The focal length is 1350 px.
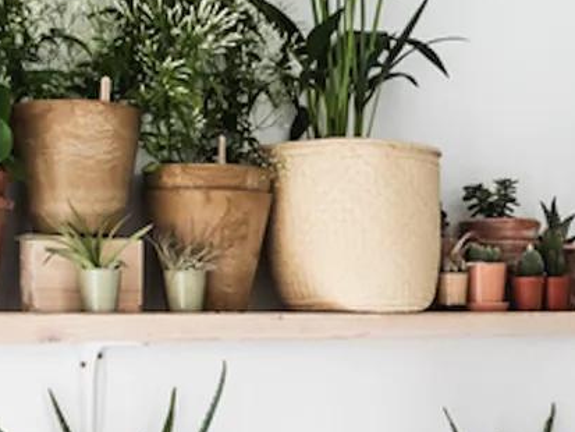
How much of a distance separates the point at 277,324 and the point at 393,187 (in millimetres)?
252

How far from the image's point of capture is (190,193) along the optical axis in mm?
1881

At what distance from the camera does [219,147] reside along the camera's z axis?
1.92 metres

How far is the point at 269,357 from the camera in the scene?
218 centimetres

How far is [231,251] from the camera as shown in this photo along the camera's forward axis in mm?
1906

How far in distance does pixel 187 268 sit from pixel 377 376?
0.54 metres

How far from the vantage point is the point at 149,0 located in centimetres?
182

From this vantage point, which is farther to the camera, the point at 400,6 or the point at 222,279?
the point at 400,6

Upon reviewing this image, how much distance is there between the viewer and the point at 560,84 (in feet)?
8.29

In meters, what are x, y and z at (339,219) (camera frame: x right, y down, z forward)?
(0.07, 0.00, 1.92)

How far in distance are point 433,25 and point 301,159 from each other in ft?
1.79

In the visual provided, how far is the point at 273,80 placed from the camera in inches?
82.4

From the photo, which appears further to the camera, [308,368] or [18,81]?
[308,368]

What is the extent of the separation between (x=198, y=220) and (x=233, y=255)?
2.7 inches

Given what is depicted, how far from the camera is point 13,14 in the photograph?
70.3 inches

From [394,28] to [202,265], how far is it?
0.64m

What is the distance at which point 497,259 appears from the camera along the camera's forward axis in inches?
86.2

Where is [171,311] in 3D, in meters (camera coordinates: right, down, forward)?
(-0.15, 0.13, 1.87)

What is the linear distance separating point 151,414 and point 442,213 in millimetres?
545

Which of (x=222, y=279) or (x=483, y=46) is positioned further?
(x=483, y=46)

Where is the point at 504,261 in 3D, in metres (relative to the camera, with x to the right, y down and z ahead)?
(0.36, 0.07, 2.21)
